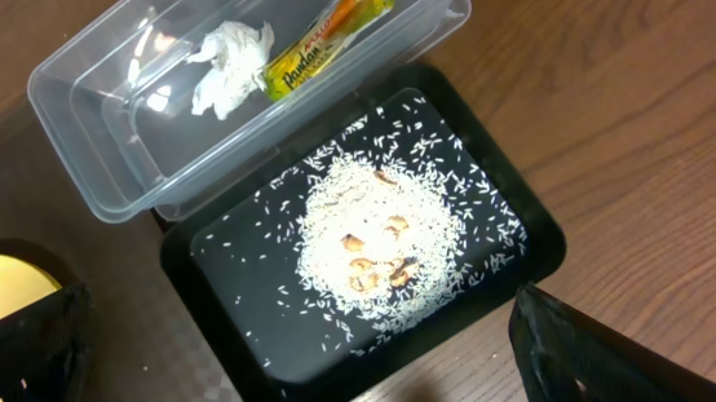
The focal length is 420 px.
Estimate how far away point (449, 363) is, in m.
0.340
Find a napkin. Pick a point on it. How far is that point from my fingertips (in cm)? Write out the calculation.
Where the fingertips would meet: at (297, 321), depth ≈ 9.5 cm
Napkin: at (228, 60), depth ≈ 35.5 cm
Ahead = object depth - fingertip depth = 35.5 - 9.5 = 26.0 cm
Right of the fingertips ≈ -6.0 cm
Down from the fingertips ≈ -12.6 cm
Total distance = √(ahead² + right² + down²) = √(26.0² + (-6.0)² + (-12.6)²) = 29.5 cm
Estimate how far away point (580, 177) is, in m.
0.331
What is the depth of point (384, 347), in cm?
34.7
